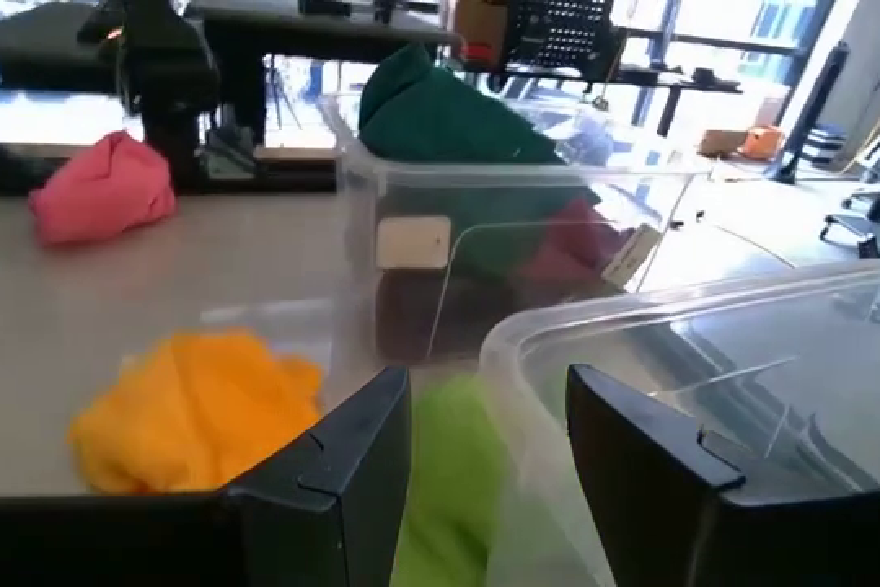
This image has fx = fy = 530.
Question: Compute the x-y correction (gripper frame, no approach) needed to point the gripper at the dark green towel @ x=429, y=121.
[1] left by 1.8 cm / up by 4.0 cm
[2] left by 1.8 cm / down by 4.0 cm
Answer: 1

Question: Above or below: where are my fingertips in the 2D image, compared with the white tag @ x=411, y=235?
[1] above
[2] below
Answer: 2

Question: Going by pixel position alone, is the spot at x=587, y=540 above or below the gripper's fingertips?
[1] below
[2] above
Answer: 1

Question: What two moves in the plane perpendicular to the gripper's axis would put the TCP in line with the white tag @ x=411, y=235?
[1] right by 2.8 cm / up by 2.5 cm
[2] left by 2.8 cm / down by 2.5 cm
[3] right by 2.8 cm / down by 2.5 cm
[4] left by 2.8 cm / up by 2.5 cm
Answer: 2

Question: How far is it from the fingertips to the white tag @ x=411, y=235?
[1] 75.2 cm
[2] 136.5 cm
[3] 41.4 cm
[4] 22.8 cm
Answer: 4

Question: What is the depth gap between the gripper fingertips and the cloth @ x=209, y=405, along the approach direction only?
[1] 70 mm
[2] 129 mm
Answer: 2

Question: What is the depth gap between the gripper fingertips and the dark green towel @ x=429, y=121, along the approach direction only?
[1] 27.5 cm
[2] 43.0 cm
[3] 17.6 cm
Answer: 1

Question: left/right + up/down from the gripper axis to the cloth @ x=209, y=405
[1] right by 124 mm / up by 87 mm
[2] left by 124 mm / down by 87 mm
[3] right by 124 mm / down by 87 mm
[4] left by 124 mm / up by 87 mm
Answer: 2

